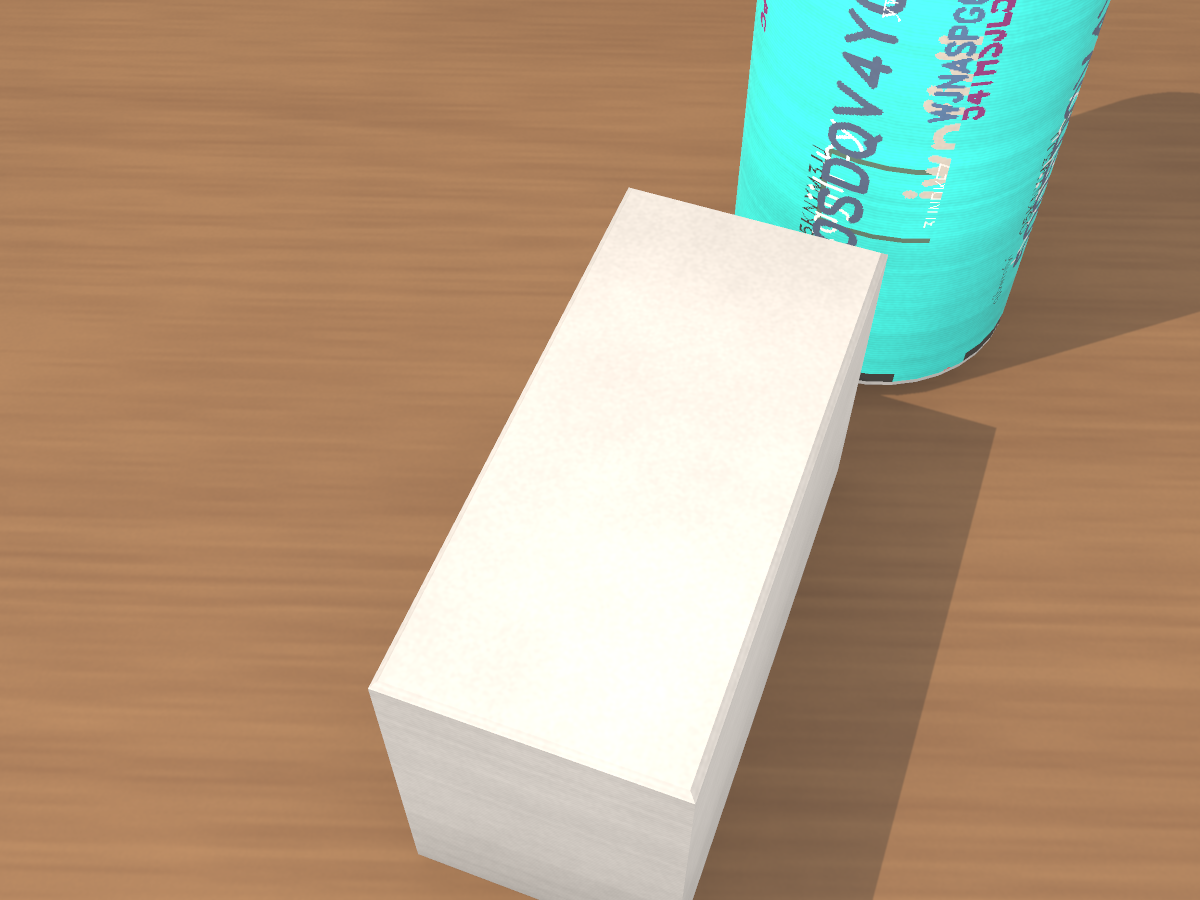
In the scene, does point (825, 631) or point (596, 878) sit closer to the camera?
point (596, 878)

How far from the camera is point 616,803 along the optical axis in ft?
0.539

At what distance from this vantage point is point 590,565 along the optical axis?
17.3 centimetres

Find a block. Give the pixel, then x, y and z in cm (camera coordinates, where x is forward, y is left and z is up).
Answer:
[629,559], at (17.4, -0.4, -1.4)

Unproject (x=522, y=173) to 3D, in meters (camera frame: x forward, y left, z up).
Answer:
(0.296, 0.016, 0.058)

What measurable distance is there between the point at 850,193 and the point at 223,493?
120 mm

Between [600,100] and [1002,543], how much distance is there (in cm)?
13.5

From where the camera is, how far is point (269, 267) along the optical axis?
0.919 feet

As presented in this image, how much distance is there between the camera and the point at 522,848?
189 millimetres

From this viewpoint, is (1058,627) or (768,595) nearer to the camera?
(768,595)

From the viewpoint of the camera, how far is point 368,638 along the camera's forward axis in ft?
0.758

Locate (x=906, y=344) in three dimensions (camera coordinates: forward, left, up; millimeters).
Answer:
(248, -54, 19)

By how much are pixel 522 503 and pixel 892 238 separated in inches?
3.36

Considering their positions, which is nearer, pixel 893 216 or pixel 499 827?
pixel 499 827

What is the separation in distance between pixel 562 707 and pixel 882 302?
10.8cm

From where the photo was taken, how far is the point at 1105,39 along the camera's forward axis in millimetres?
322

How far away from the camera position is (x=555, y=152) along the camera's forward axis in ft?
0.983

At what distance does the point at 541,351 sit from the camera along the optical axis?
26.7cm
